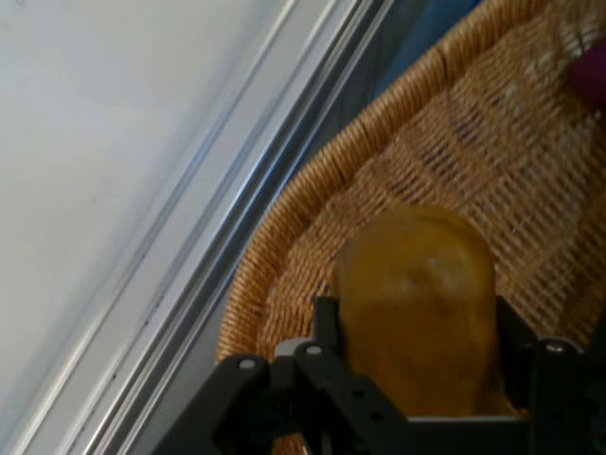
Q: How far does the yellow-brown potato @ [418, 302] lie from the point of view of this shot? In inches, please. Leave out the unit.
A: 6
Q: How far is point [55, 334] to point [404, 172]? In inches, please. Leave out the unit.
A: 11
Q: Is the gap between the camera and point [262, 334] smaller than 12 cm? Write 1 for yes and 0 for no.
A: 0
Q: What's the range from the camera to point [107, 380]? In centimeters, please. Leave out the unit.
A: 37
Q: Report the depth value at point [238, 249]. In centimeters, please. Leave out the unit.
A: 39
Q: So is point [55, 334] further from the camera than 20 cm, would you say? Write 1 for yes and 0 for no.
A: 1
